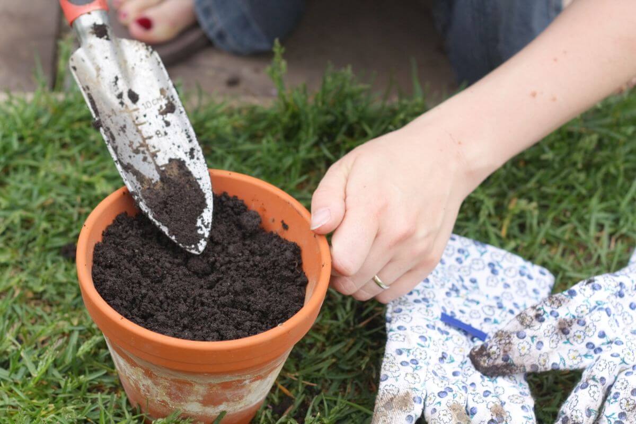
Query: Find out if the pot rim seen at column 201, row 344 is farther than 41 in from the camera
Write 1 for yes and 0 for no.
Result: 0
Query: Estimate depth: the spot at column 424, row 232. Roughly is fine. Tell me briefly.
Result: 29 in from the camera.
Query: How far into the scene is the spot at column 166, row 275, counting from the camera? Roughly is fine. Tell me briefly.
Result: Roughly 29 in.
